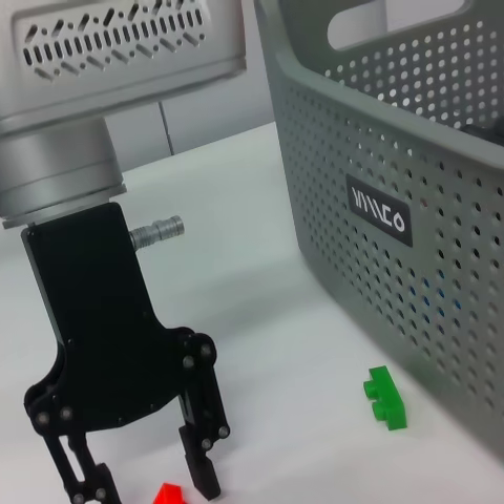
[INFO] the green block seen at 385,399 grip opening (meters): 0.015
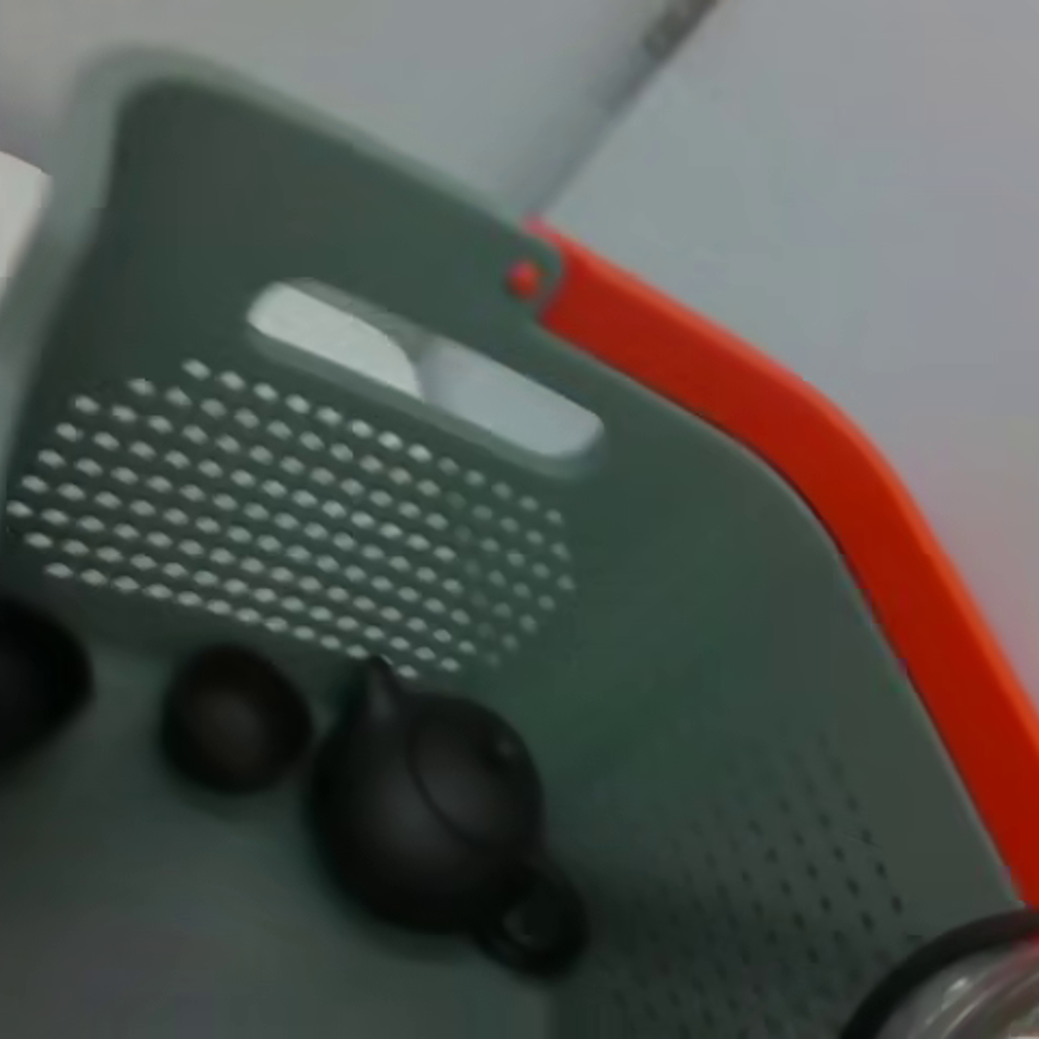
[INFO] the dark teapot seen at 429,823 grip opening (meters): 0.090
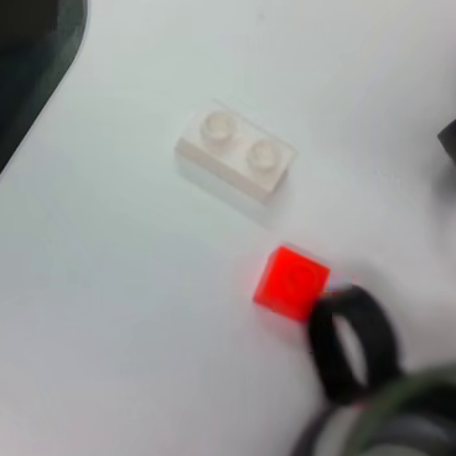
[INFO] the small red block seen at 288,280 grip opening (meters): 0.016
